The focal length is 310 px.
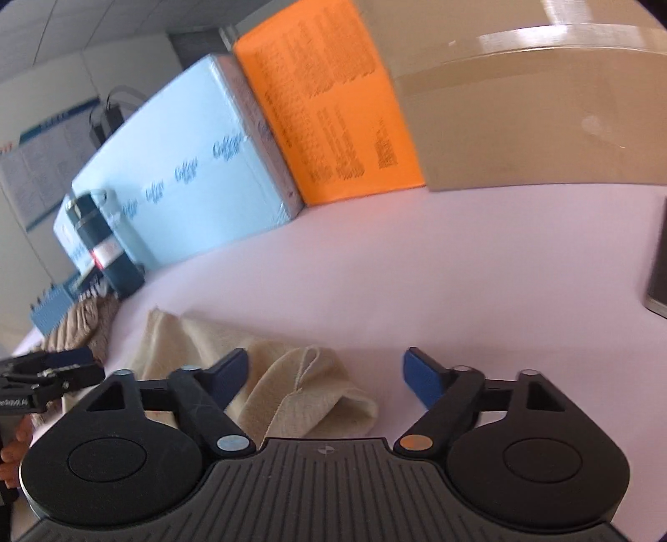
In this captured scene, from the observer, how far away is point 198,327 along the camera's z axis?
27.2 centimetres

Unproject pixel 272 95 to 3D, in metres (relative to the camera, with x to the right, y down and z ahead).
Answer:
(-0.073, -0.259, 0.381)

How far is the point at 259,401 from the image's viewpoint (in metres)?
0.146

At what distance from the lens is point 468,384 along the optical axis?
0.082m

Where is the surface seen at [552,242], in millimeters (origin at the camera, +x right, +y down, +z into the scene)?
(177, -28, 193)

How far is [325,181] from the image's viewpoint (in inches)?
17.16

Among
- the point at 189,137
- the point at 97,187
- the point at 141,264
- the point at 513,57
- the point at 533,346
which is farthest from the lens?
the point at 141,264

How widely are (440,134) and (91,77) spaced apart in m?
3.167

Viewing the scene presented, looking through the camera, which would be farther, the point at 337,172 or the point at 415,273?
the point at 337,172

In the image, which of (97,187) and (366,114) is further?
(97,187)

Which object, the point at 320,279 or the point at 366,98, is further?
the point at 366,98

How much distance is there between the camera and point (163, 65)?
7.889ft

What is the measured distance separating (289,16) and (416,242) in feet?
1.078

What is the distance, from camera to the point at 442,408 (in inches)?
2.77

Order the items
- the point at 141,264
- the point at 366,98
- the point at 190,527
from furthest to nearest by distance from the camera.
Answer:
1. the point at 141,264
2. the point at 366,98
3. the point at 190,527

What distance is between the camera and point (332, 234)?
14.17 inches

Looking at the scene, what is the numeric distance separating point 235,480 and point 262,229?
441mm

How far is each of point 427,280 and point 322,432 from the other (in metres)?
0.140

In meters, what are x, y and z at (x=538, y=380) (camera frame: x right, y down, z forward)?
(0.066, 0.031, 0.075)

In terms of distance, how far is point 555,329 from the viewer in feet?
0.456

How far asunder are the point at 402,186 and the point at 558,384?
32.1cm

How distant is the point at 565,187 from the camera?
24.1 centimetres

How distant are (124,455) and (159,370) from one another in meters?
0.218
